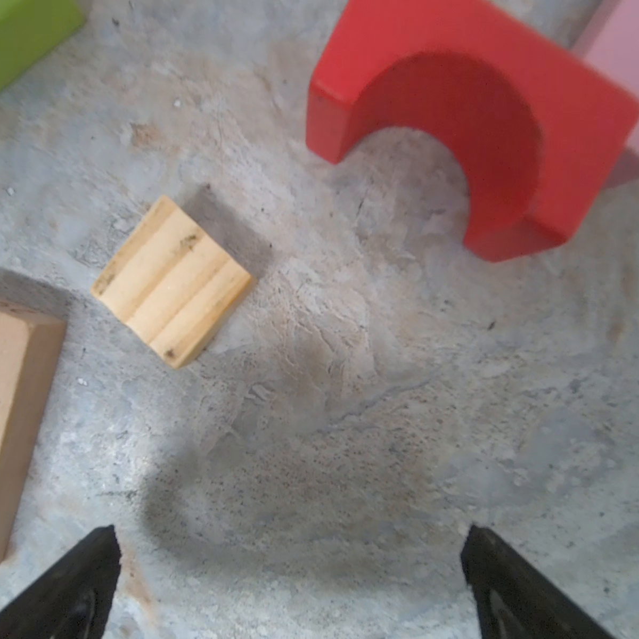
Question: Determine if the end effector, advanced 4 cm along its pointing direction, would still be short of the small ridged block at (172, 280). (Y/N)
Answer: N

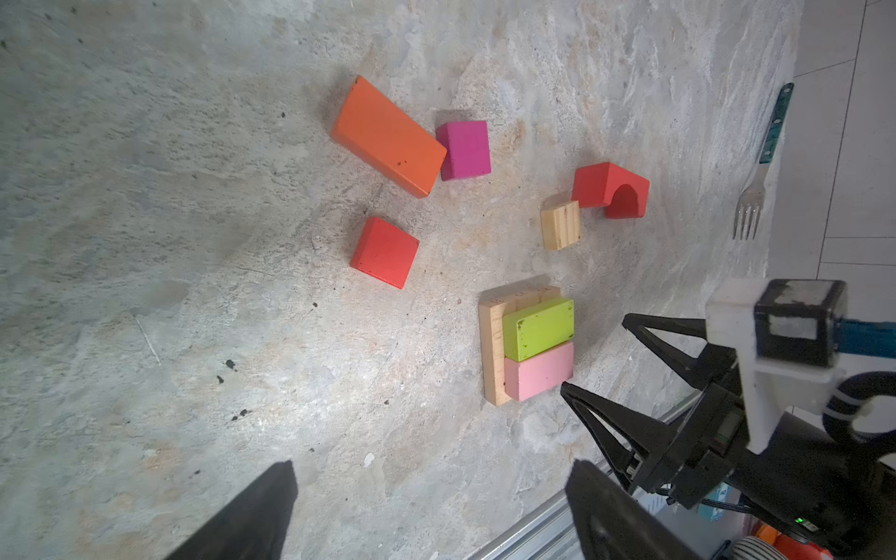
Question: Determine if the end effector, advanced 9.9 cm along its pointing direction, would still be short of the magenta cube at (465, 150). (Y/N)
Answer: Y

